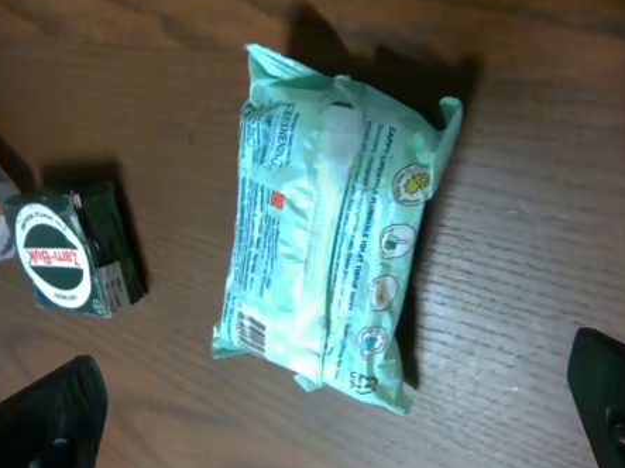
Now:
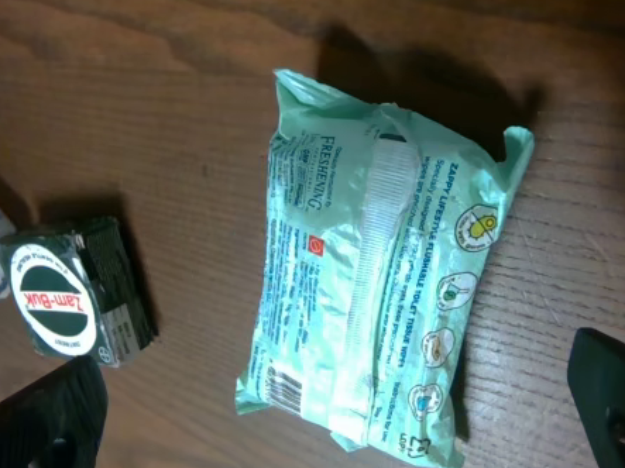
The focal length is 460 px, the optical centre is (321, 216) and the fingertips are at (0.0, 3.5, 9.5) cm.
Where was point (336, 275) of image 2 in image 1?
[294, 226]
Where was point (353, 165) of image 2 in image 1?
[308, 128]
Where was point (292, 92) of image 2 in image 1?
[262, 65]
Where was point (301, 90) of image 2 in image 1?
[269, 63]
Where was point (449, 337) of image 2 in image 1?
[392, 284]
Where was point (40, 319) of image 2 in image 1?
[41, 274]
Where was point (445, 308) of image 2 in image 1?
[386, 256]
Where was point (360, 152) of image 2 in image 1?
[314, 117]
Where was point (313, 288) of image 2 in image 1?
[275, 238]
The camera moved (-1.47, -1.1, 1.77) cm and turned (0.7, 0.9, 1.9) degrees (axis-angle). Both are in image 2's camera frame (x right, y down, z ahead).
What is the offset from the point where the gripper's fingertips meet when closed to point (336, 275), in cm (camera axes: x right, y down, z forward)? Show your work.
Match in image 1: (294, 226)
Lens distortion: small
With the camera's turn undone = (294, 226) rotated by (-0.7, -0.9, -1.9) degrees = (287, 233)
Disparity in x = 287 - 336 = -49 px
Pixels from centre = 287 - 321 = -34 px
Depth = (focal length * move right - pixels from centre * move ahead) / disparity = (460 * (-1.47) - (-34) * 1.77) / (-49) = (-676.2 - (-60.18)) / (-49) = -616.02 / (-49) = 12.6 cm
Right of the camera = (x - centre x) * depth / focal length = (336 - 321) * 12.6 / 460 = 0.4 cm
Down from the camera = (y - centre y) * depth / focal length = (275 - 216) * 12.6 / 460 = 1.6 cm
Offset = (right, down, depth) - fingertips = (0.4, 1.6, 12.6) - (0.0, 3.5, 9.5) = (0.4, -1.9, 3.1) cm
Is that point where the fingertips would close? no
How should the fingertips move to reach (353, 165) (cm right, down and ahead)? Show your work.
Match in image 1: (308, 128)
Lens distortion: small
With the camera's turn undone = (308, 128) rotated by (-0.7, -0.9, -1.9) degrees = (298, 134)
Disparity in x = 298 - 353 = -55 px
Pixels from centre = 298 - 321 = -23 px
Depth = (focal length * move right - pixels from centre * move ahead) / disparity = (460 * (-1.47) - (-23) * 1.77) / (-55) = (-676.2 - (-40.71)) / (-55) = -635.49 / (-55) = 11.6 cm
Right of the camera = (x - centre x) * depth / focal length = (353 - 321) * 11.6 / 460 = 0.8 cm
Down from the camera = (y - centre y) * depth / focal length = (165 - 216) * 11.6 / 460 = -1.3 cm
Offset = (right, down, depth) - fingertips = (0.8, -1.3, 11.6) - (0.0, 3.5, 9.5) = (0.8, -4.8, 2.1) cm
Is that point where the fingertips would close? no
